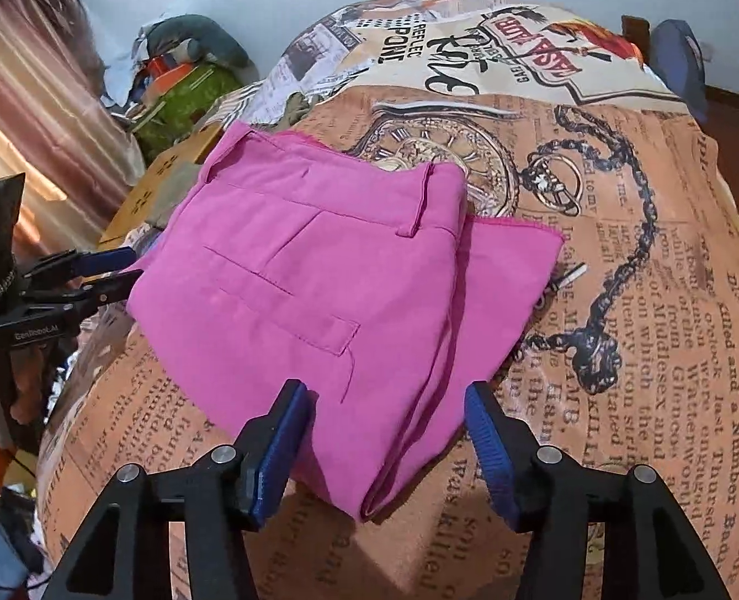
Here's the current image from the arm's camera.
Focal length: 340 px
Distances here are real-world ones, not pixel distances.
the spot at (647,357) to the spot at (317,348) dist	14.7 cm
further back: the spot at (329,479) or the pink pants seen at (308,294)	the pink pants seen at (308,294)
the spot at (647,357) depth estimate	11.5 cm
the spot at (351,343) vs the spot at (170,132) farther	the spot at (170,132)
the spot at (317,348) distance to camera	13.3 cm
spatial distance the spot at (170,132) to the pink pants seen at (308,294)	169.9 cm
closer: the spot at (249,31) or the spot at (283,373)	the spot at (283,373)
